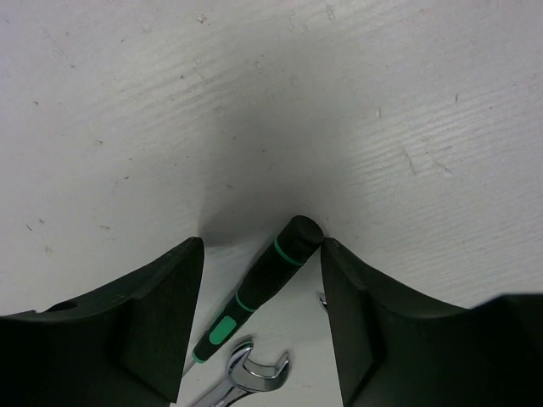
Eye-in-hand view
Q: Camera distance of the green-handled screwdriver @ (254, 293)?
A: 15.3 centimeters
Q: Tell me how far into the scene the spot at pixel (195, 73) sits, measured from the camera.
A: 12.3 centimeters
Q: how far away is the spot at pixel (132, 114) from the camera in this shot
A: 13.0 centimeters
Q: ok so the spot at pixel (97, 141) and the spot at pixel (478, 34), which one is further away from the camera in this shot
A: the spot at pixel (97, 141)
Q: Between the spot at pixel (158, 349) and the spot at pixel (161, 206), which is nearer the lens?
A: the spot at pixel (158, 349)
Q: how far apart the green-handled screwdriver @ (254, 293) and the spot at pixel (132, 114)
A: 9.3 centimeters
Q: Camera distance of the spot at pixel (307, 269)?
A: 15.5 centimeters
